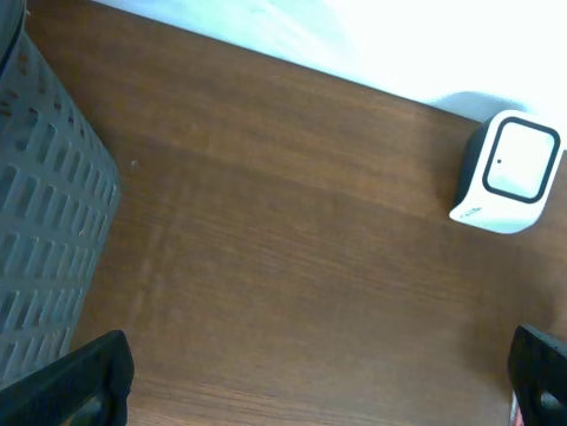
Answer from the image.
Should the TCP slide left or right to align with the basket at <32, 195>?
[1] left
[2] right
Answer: 1
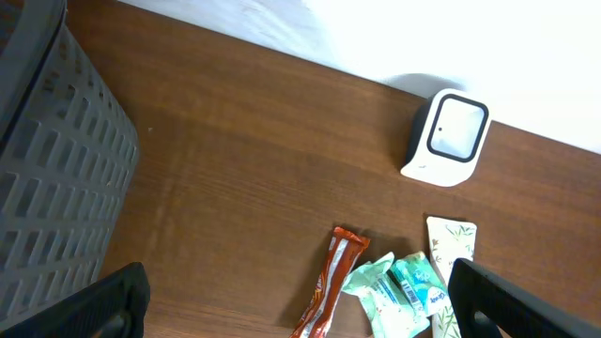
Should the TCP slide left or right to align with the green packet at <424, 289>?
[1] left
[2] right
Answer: 2
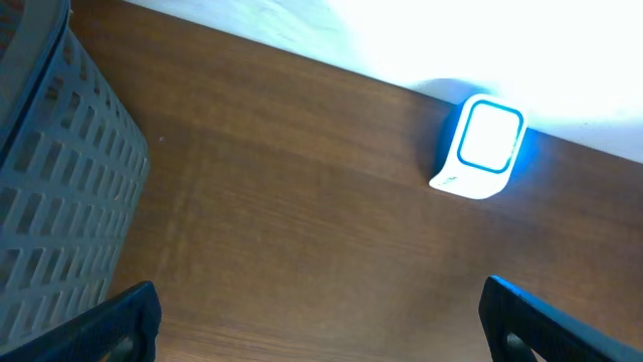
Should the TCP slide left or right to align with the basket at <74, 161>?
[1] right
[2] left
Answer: 2
